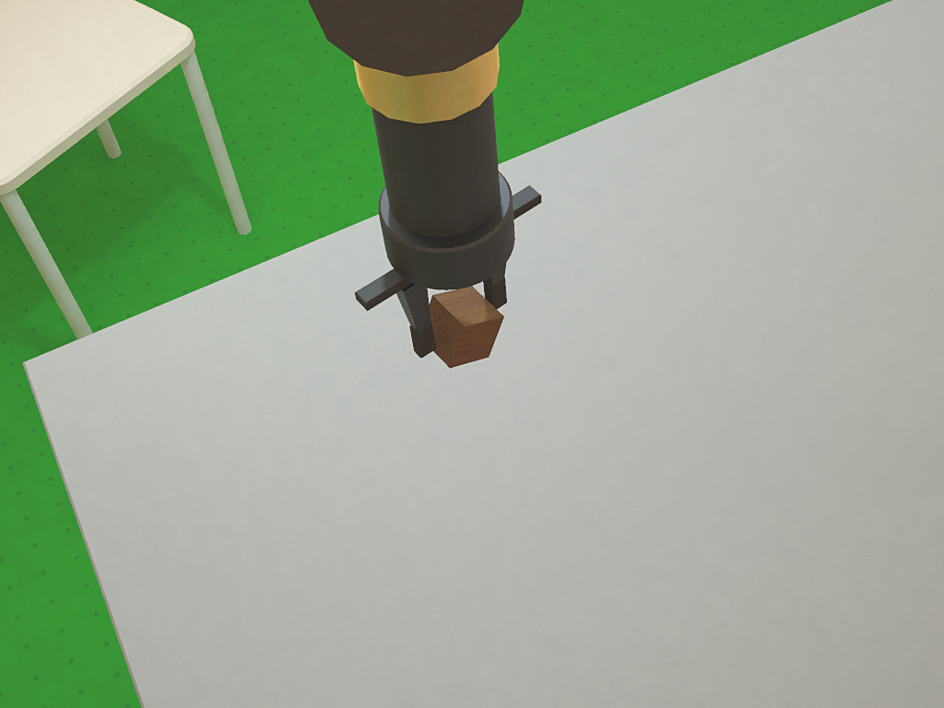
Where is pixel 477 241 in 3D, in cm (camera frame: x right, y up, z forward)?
(0.2, 4.9, 51.6)

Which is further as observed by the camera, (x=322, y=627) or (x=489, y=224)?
(x=322, y=627)

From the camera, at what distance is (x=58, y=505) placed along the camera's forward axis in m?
1.942

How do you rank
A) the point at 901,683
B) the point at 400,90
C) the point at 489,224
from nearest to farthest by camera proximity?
the point at 400,90, the point at 489,224, the point at 901,683

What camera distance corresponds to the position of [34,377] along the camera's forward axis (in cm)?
92.9

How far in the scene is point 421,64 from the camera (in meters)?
0.420

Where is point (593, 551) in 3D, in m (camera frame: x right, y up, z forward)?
(0.083, -0.135, 0.804)

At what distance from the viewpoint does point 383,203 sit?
533 millimetres

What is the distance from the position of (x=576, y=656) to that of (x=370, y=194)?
1.663 meters

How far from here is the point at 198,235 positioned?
2.286 m

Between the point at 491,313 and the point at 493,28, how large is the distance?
0.687 feet

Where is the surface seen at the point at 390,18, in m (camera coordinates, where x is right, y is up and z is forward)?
(-0.028, 0.114, 0.402)

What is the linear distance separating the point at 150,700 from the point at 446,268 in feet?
1.333

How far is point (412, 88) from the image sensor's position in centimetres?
44.4

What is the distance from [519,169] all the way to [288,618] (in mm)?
445

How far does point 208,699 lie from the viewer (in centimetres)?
76.1

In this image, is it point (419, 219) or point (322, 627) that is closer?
point (419, 219)

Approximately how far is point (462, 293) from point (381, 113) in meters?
0.153

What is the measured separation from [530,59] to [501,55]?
0.209ft

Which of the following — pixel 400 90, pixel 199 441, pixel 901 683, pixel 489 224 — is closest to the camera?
pixel 400 90

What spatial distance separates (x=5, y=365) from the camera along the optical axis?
212.7 centimetres

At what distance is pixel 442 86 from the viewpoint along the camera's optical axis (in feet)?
1.456

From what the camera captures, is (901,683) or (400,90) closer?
(400,90)
